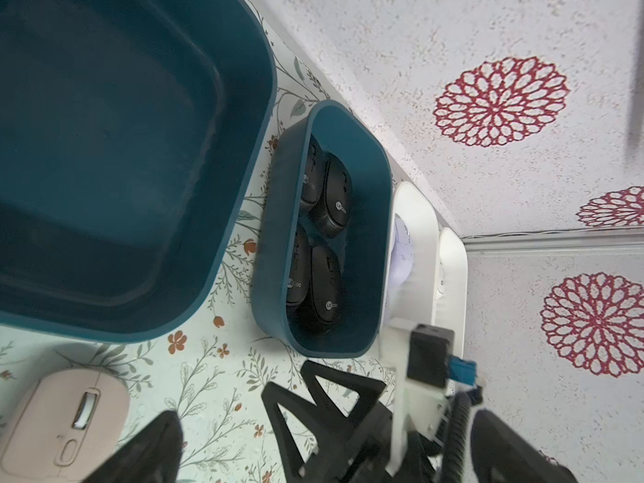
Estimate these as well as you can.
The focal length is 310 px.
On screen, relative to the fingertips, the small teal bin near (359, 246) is higher.
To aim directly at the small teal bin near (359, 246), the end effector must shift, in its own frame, down.
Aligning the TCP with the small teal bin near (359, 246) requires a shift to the right.
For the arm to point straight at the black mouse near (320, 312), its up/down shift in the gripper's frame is 12.5 centimetres down.
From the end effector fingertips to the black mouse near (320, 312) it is 25.0 centimetres.
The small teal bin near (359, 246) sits 40.8 centimetres from the camera.
